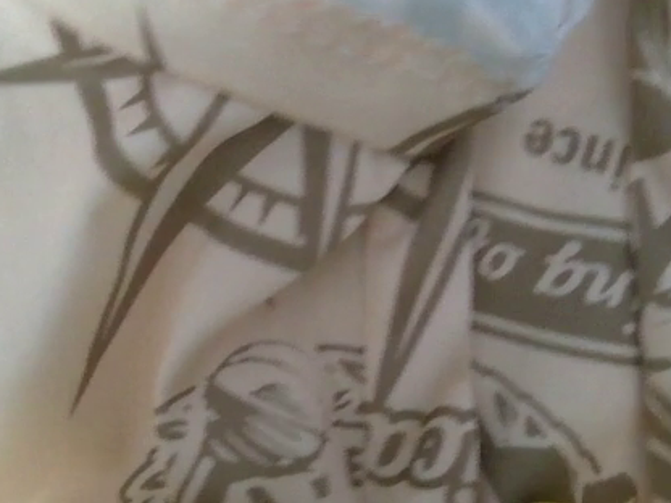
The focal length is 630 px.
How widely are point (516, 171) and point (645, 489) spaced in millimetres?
51

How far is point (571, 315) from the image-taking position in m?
0.092

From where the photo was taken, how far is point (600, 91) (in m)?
0.096

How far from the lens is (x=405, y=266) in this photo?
90 millimetres

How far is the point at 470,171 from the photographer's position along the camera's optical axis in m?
0.091

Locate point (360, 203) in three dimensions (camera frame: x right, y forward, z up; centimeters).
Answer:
(0.3, 8.9, 0.6)

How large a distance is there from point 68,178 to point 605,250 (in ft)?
0.254

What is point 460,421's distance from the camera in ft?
0.288

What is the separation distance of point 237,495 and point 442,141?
5.8 centimetres

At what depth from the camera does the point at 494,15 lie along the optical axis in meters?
0.081

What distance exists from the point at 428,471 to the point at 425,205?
38 mm

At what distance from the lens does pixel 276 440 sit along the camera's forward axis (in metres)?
0.089

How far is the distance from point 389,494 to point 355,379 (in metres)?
0.017

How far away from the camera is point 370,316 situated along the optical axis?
9.0 centimetres

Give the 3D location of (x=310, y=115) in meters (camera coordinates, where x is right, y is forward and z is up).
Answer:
(-0.003, 0.088, 0.018)

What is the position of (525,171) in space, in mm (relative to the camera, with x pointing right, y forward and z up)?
(28, 94, 12)

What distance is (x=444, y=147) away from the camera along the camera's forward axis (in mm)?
92
